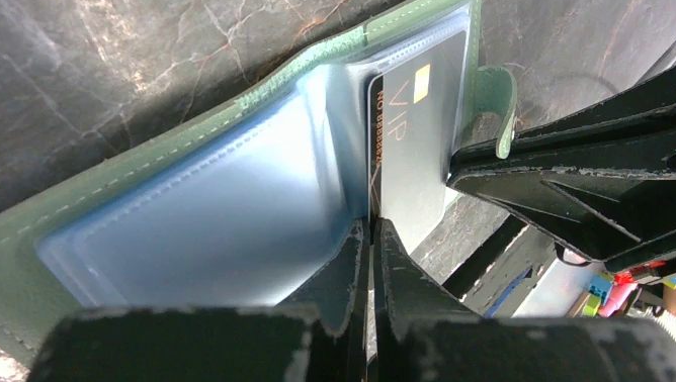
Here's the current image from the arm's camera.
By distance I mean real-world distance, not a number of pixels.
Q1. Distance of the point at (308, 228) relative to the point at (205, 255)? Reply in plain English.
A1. approx 3.0 centimeters

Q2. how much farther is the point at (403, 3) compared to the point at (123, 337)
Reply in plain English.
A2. Roughly 9.1 centimeters farther from the camera.

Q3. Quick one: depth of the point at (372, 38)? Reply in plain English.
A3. It's about 12.1 centimeters away.

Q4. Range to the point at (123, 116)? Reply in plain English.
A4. 8.9 centimeters, roughly.

